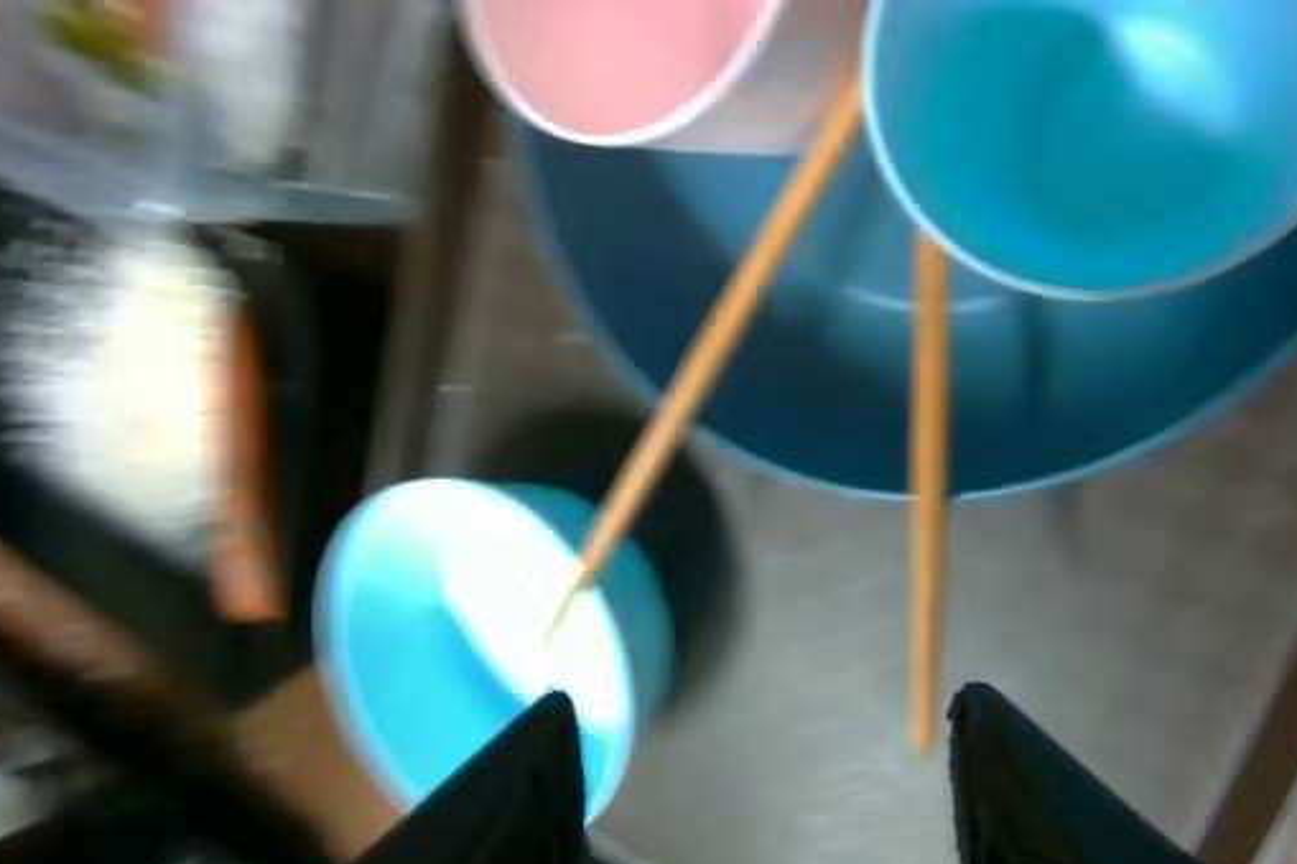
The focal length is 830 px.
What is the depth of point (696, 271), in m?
0.24
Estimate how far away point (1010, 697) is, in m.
0.23
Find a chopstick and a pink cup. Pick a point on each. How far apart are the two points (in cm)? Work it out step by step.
Chopstick: at (737, 304), depth ≈ 19.5 cm
Pink cup: at (673, 75), depth ≈ 17.5 cm
Gap across the image ≈ 4.7 cm
Depth gap = 19.5 − 17.5 = 2.0 cm
Straight-line distance = √(gap across the image² + depth gap²) = √(4.7² + 2.0²) = 5.1 cm
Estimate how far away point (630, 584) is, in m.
0.25
